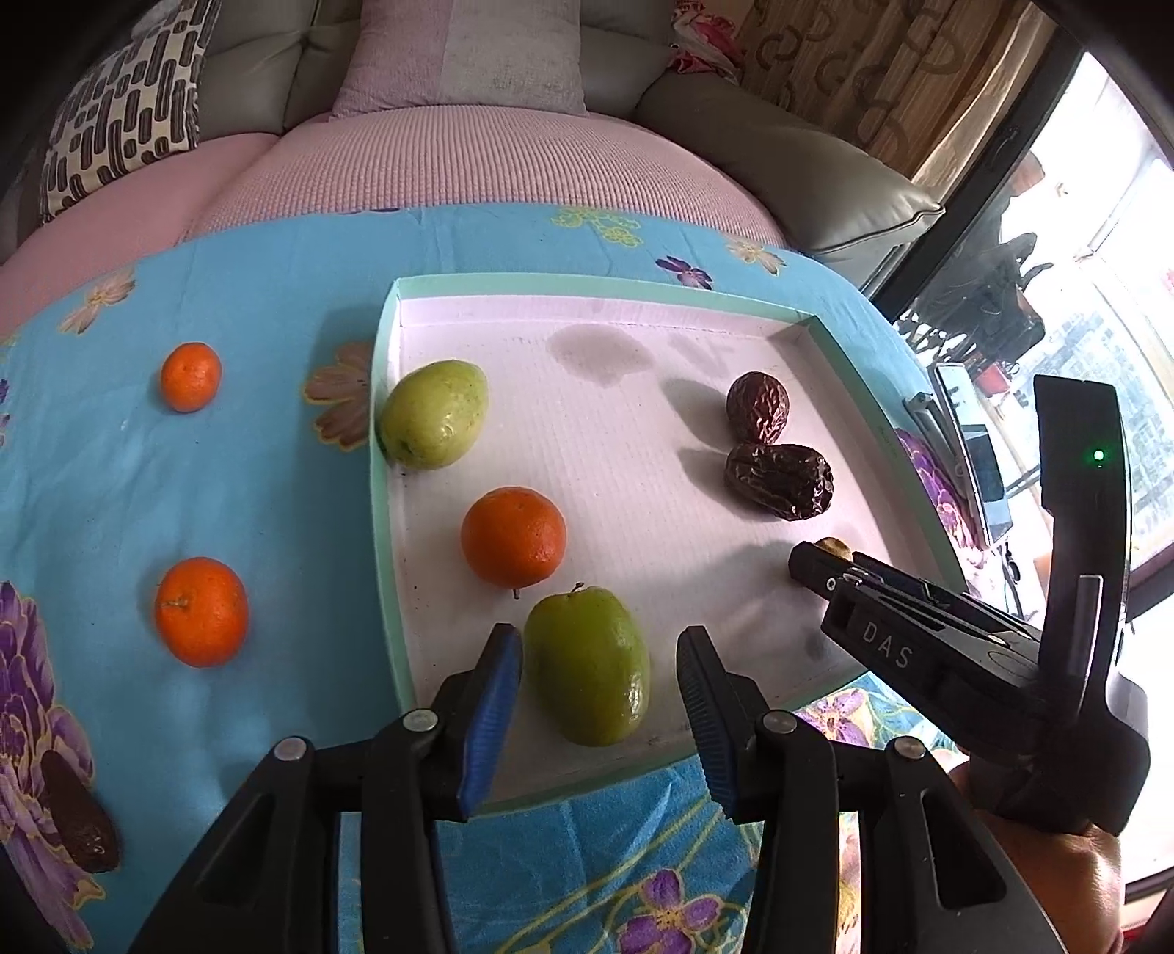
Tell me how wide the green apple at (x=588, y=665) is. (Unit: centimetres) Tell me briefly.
A grasp on the green apple at (x=588, y=665) requires a jaw opening of about 3.5 centimetres.
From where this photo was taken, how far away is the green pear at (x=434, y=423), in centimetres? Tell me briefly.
The camera sees the green pear at (x=434, y=423) at a depth of 14.6 centimetres.
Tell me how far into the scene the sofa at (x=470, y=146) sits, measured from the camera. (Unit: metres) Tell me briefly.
From the lens, the sofa at (x=470, y=146) is about 0.347 metres away.
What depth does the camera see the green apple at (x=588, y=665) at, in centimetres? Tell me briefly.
Seen from the camera, the green apple at (x=588, y=665) lies at a depth of 12.0 centimetres.
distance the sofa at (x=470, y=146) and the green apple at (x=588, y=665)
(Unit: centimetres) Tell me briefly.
The distance from the sofa at (x=470, y=146) to the green apple at (x=588, y=665) is 51.1 centimetres.
